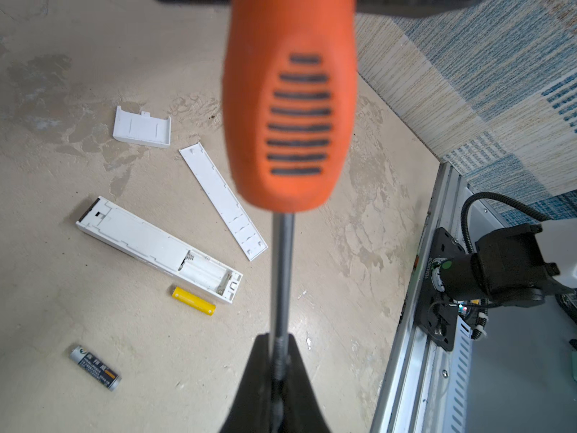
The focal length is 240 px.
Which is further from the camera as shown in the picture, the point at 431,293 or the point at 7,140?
the point at 431,293

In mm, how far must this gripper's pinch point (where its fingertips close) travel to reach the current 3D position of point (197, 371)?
171

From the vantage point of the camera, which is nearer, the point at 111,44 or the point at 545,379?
the point at 111,44

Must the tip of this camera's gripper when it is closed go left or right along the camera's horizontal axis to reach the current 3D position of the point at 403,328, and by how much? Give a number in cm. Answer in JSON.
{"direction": "right", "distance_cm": 17.0}

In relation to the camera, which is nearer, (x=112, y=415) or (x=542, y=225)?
(x=112, y=415)

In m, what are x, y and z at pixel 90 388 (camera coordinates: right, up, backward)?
(-0.155, -0.126, -0.184)

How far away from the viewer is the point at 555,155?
504 mm

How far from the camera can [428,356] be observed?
14.31 inches

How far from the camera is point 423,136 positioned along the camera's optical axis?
0.595 meters

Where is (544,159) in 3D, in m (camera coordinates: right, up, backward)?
(0.514, 0.108, -0.516)

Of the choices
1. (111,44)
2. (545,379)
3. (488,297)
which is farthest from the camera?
(545,379)

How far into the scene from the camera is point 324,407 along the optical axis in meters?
0.268

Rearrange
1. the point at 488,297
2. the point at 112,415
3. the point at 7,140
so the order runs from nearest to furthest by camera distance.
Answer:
the point at 112,415
the point at 7,140
the point at 488,297

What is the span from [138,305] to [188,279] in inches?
1.94

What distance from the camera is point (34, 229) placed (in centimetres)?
19.6

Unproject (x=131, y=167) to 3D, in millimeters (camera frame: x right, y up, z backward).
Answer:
(-171, 50, -251)

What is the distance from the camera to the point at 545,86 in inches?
17.66

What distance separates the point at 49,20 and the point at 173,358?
1.256 ft

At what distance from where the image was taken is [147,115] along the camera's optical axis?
277mm

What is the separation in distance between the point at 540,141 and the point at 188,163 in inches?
25.73

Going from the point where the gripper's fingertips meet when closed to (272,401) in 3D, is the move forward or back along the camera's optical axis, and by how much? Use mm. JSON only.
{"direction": "back", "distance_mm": 23}

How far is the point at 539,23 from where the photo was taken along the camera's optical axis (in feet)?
1.335

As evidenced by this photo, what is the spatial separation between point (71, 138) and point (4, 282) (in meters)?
0.136

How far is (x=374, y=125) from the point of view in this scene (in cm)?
51.3

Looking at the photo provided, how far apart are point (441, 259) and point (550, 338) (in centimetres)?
32.6

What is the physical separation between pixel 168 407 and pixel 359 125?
49.2 centimetres

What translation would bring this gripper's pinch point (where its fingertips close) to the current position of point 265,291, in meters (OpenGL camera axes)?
(-0.021, -0.031, -0.183)
